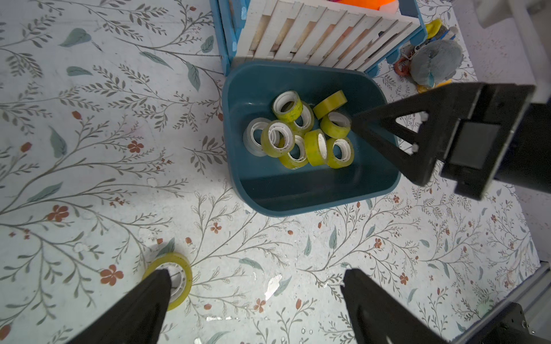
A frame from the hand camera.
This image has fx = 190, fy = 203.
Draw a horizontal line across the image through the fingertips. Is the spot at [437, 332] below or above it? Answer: In the image, the spot at [437, 332] is below the fingertips.
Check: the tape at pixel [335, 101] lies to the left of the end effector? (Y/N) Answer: N
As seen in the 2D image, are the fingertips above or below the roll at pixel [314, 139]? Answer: In the 2D image, the fingertips are below the roll at pixel [314, 139].
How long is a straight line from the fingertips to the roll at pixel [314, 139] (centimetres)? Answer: It measures 20.4 centimetres.
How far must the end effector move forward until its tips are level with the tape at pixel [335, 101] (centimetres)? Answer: 23.2 centimetres forward.
